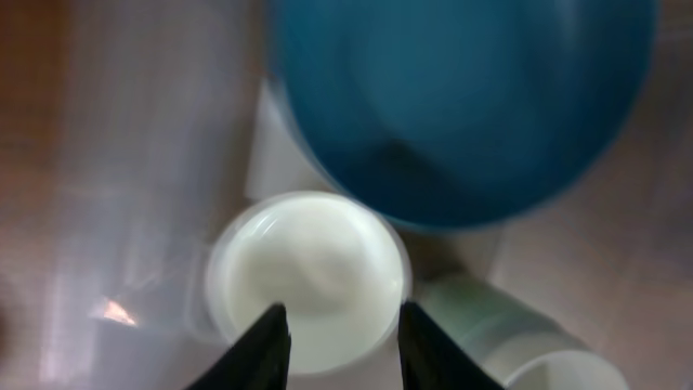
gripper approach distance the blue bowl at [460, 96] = 6.4 inches
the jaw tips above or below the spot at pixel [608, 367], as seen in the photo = above
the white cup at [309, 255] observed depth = 10.3 inches
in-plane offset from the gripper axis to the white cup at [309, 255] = 1.1 inches left; 3.2 inches down
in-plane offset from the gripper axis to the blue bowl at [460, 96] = 2.9 inches right; 1.2 inches up
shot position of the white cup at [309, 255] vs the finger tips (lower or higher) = higher
